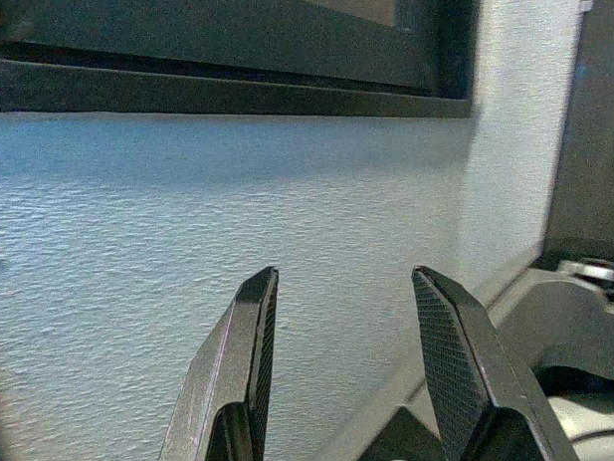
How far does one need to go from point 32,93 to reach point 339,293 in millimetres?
331

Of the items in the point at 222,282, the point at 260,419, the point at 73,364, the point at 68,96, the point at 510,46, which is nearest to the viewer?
the point at 260,419

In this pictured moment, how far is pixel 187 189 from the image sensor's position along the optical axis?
0.29 metres

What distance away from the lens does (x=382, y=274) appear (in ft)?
1.63

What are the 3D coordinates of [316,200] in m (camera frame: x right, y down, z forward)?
(0.010, -0.029, 0.394)

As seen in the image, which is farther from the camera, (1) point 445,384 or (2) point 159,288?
(2) point 159,288

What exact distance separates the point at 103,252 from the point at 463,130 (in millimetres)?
496

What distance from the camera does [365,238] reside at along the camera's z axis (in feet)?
1.52

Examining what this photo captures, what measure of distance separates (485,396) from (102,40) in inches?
10.20

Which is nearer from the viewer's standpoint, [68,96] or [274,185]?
[68,96]

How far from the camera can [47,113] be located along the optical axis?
210mm

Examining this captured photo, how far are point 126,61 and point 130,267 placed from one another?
5.13 inches

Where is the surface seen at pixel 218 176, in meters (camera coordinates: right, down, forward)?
(-0.067, -0.041, 0.306)

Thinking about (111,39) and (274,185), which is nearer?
(111,39)

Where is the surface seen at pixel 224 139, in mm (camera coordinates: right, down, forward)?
(-63, -69, 305)

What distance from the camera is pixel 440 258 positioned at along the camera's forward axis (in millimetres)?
584

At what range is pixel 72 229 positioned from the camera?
0.781ft

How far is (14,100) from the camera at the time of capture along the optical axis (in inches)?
7.63

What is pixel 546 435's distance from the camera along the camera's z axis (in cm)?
6.4

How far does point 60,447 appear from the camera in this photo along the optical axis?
0.840 ft

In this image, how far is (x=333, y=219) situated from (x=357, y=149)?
7.9cm

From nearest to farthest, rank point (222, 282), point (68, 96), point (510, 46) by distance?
point (68, 96) → point (222, 282) → point (510, 46)
